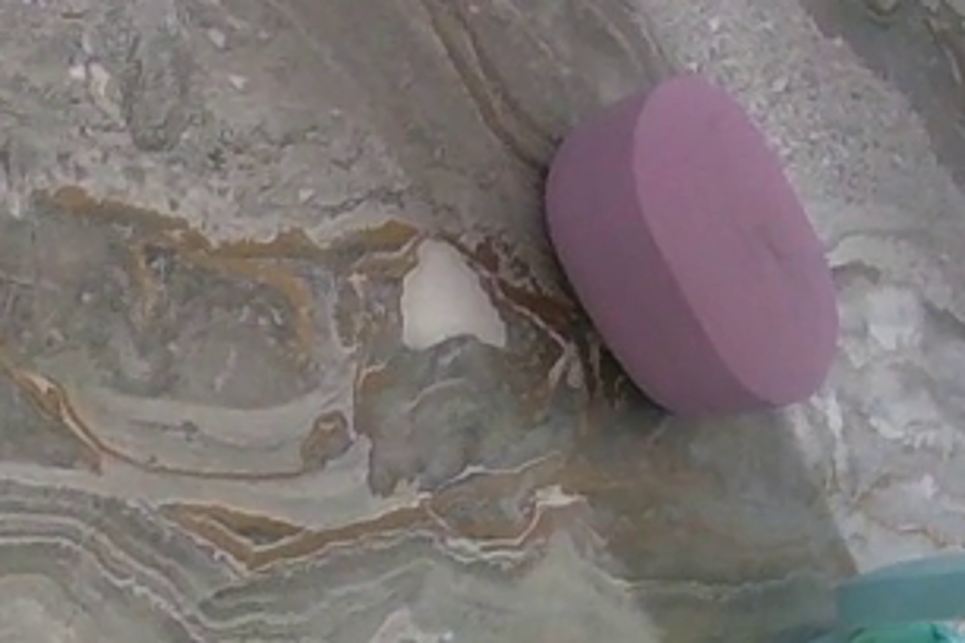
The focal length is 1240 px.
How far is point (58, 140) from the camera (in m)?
0.162
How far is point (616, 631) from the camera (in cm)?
20.6
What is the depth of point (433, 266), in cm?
19.7
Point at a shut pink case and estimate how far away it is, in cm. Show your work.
Location: (689, 244)
Endpoints: (614, 105), (770, 407)
Apparent size = √((770 − 614)² + (407 − 105)²) = 340 px
True size ≈ 5.6 cm
Depth = focal length × true size / apparent size = 1240 × 5.6 / 340 = 20.4 cm
